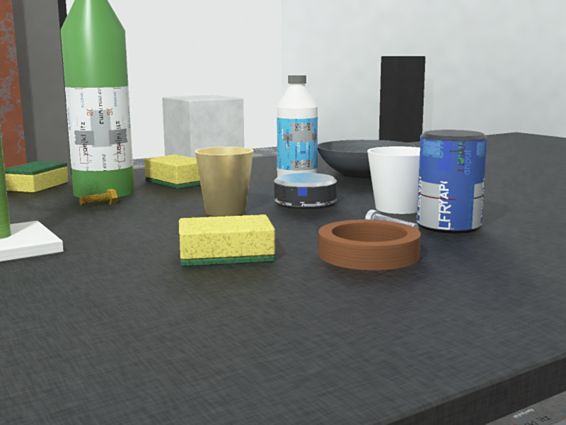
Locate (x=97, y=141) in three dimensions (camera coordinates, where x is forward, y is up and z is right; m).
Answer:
(0.943, 0.099, -0.259)

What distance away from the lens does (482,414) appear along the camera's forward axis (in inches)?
16.55

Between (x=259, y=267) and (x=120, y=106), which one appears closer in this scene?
(x=259, y=267)

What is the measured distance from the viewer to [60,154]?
7.919 ft

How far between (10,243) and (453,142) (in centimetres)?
47.7

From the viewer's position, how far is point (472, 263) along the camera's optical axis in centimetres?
65.7

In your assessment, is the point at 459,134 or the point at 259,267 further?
the point at 459,134

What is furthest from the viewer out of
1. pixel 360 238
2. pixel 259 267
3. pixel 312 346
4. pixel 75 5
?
pixel 75 5

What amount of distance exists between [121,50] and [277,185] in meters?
0.293

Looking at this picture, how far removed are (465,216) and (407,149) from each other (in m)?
0.178

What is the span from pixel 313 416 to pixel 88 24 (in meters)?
0.702

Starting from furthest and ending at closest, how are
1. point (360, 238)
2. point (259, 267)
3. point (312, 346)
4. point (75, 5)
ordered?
point (75, 5) > point (360, 238) > point (259, 267) > point (312, 346)

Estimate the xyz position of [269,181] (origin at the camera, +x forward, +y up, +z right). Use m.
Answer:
(1.081, 0.049, -0.021)

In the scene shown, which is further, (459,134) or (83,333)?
(459,134)

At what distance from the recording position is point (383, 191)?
2.819 feet

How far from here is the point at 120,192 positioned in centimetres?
97.3

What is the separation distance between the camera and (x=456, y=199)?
2.466 feet

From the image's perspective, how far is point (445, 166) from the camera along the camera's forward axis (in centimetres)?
74.7

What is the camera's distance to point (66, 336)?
49.1cm

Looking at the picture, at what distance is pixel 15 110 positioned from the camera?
2.119 metres

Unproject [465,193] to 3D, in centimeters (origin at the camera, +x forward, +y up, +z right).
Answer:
(75.1, 2.1, 20.3)

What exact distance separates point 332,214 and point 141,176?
1.353 ft

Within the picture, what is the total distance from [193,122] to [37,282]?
178.1 cm
